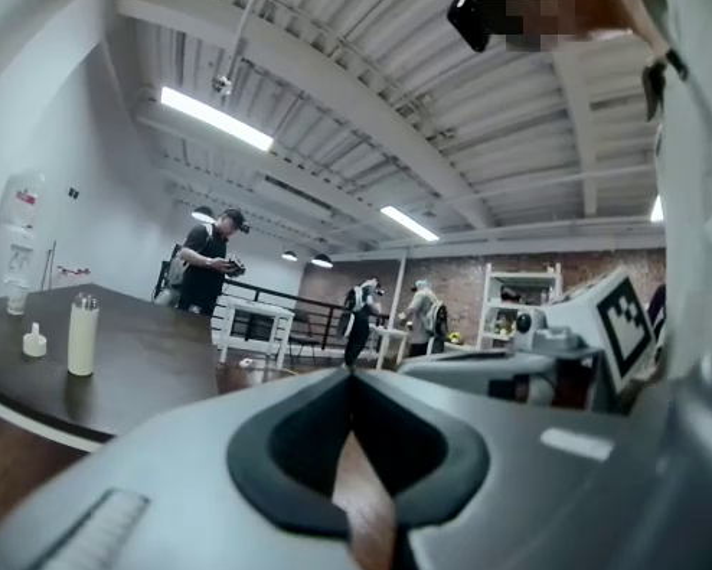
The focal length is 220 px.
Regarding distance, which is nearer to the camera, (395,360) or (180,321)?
(180,321)

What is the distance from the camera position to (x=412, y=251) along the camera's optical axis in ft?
14.945

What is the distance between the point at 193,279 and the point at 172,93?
5.362 feet

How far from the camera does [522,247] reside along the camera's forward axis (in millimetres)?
2889

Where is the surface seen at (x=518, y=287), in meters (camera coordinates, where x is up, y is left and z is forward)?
(-0.080, -2.325, 2.741)

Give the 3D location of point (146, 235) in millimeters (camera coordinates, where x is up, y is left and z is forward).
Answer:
(1040, 4871, 3727)

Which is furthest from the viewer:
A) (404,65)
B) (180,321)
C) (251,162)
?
(251,162)

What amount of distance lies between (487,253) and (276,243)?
471.0cm

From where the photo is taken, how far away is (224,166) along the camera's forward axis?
10.705 ft

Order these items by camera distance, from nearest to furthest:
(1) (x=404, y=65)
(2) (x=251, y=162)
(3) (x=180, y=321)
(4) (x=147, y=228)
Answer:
(3) (x=180, y=321) < (1) (x=404, y=65) < (2) (x=251, y=162) < (4) (x=147, y=228)

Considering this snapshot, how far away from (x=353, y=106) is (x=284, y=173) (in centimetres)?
177.6

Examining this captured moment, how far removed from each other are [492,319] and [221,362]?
3.548 meters

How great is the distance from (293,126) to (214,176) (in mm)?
2683

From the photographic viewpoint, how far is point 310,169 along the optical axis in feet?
9.972

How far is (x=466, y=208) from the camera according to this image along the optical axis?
2.579 metres

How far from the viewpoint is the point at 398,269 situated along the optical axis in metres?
4.717

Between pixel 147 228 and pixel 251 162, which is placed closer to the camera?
pixel 251 162

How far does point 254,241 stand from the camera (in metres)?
4.931

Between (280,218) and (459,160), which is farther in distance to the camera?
(280,218)

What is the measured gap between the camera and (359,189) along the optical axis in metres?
3.381

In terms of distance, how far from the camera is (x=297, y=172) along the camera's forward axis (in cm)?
300.1

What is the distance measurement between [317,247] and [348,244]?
86.6cm

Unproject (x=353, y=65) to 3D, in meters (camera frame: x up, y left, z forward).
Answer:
(1.803, -0.003, 1.287)
